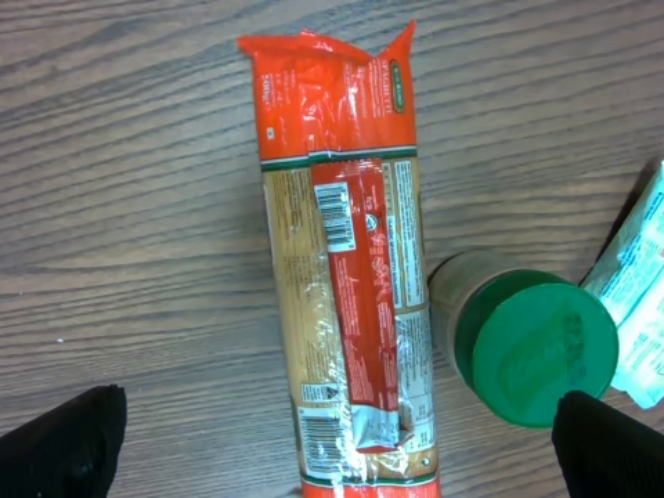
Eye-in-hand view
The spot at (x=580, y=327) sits 19 centimeters from the camera.
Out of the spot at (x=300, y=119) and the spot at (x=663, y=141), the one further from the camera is the spot at (x=663, y=141).
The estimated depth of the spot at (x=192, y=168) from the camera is 25 centimeters.
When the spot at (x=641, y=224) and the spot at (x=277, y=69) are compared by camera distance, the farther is the spot at (x=641, y=224).
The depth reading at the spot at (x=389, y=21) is 24 centimeters.
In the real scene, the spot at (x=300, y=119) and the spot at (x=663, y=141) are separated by 22 centimeters, point to point.
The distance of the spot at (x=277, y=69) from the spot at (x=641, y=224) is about 22 centimeters.
